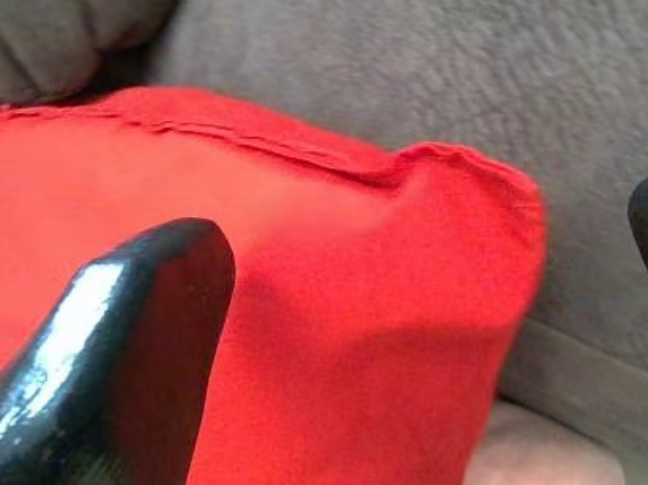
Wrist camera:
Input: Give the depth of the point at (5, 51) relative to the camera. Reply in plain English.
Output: In this image, the depth of the point at (5, 51) is roughly 21.2cm.
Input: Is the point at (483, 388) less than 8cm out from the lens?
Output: No
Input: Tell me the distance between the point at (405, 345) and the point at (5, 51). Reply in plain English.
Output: The Euclidean distance from the point at (405, 345) to the point at (5, 51) measures 16.9cm.
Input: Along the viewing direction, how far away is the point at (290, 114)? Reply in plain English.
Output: The z-distance from the camera to the point at (290, 114) is 18.2cm.
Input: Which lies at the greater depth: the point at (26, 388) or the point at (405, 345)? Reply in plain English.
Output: Comparing the point at (405, 345) and the point at (26, 388), the more distant object is the point at (405, 345).
